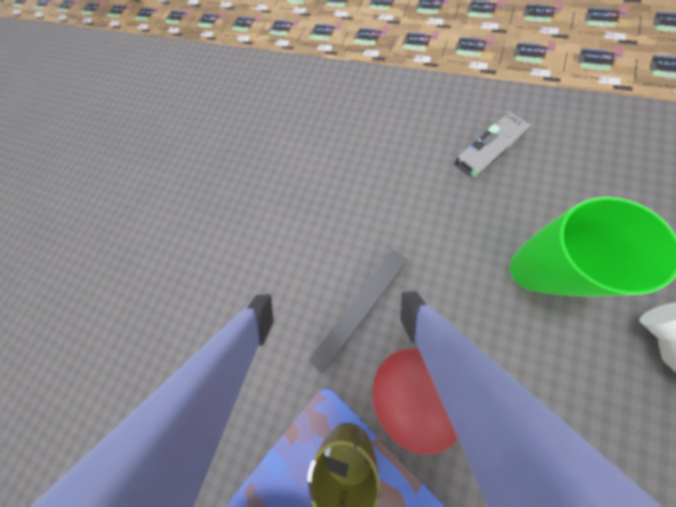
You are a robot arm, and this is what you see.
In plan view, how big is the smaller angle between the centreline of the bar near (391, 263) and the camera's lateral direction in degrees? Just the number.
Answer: 51
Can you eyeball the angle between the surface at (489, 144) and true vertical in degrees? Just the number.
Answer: 90
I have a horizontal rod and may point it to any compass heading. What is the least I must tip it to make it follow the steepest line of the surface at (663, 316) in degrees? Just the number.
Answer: 89
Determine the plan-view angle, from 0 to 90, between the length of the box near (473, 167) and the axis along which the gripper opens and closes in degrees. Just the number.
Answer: 40
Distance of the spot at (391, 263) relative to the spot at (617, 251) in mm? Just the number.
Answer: 162
